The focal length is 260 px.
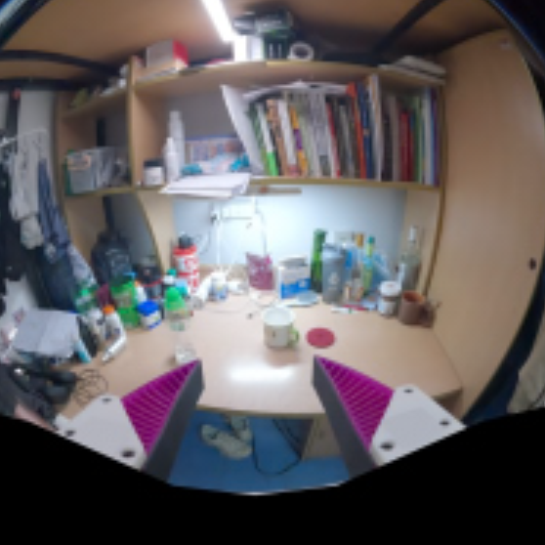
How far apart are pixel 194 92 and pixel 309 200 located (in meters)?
0.65

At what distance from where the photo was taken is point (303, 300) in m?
0.95

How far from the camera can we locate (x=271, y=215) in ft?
3.65

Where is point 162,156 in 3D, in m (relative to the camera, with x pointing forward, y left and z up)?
(0.825, 0.406, 0.432)

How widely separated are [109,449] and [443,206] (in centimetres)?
91.8

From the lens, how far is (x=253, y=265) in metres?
1.01

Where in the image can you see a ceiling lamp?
(218,13)

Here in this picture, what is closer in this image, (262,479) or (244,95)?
(244,95)

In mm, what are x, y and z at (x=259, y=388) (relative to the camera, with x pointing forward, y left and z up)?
(604, 30, -294)

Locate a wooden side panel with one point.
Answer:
(490,215)

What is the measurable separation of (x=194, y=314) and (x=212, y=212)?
437mm

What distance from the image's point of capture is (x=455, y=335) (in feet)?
2.01

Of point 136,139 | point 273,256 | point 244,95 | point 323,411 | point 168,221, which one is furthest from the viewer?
point 273,256

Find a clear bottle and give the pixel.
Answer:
(408, 265)

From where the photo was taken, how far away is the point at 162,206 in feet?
2.93

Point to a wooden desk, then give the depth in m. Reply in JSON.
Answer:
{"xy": [235, 376], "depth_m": 0.638}

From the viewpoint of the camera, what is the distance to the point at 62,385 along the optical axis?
0.44 meters

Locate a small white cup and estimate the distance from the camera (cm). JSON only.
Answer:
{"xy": [282, 329], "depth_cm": 70.4}

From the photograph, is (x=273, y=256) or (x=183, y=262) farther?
(x=273, y=256)

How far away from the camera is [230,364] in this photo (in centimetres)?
67.9

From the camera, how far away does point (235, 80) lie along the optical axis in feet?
2.12

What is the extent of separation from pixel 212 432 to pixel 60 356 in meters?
0.89
